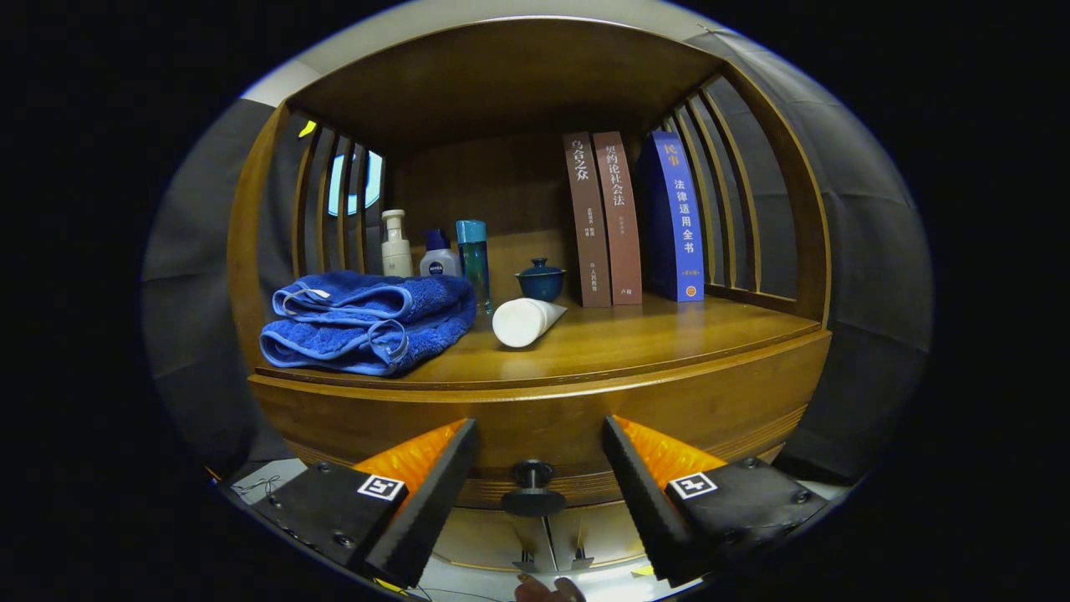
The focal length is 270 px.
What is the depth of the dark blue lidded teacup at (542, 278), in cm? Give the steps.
Actual size ≈ 6.5 cm
Edge pixels: (517, 274), (563, 283)
Apparent size = √((563 − 517)² + (283 − 274)²) = 47 px
Depth = focal length × actual size / apparent size = 270 × 6.5 / 47 = 37.3 cm
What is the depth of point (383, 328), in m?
0.16
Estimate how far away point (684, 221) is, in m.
0.29
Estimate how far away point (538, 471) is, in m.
0.14
